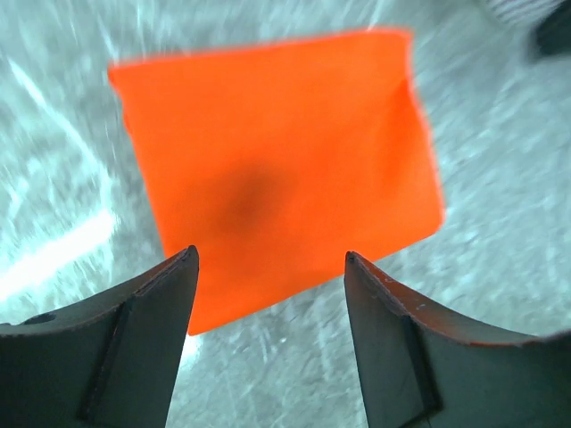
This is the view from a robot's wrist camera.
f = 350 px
The camera sees the spot at pixel x=212, y=257 at a depth of 0.258 m.
The depth gap between the spot at pixel x=77, y=189 and the farther spot at pixel x=281, y=79 is 0.037 m.
From the lens, the spot at pixel x=211, y=81 is about 0.261 m away.
Along the camera's viewing axis, the spot at pixel x=41, y=74 is 0.238 m out.
The distance between the lens and the spot at pixel x=78, y=143 is 0.245 m.
The range from the camera to the spot at pixel x=159, y=80 is 0.247 m.
